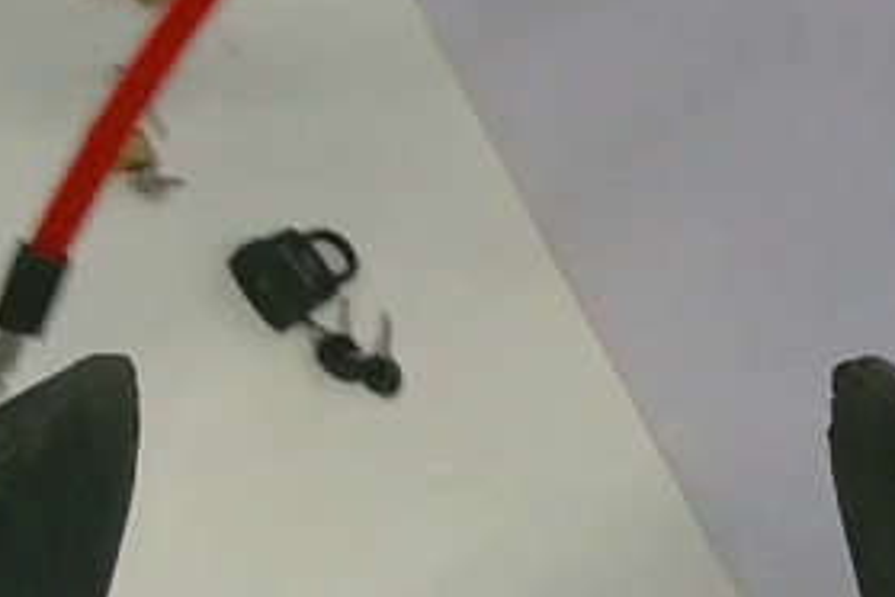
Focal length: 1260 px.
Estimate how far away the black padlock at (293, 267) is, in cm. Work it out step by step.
Physical size ≈ 5.4 cm
Edges: (263, 237), (326, 301)
Apparent size = sqrt((326 - 263)^2 + (301 - 237)^2) = 90 px
Distance = focal length * physical size / apparent size = 1260 * 5.4 / 90 = 75.6 cm
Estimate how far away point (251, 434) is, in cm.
70.5
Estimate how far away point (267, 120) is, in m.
0.85
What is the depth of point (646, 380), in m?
0.91
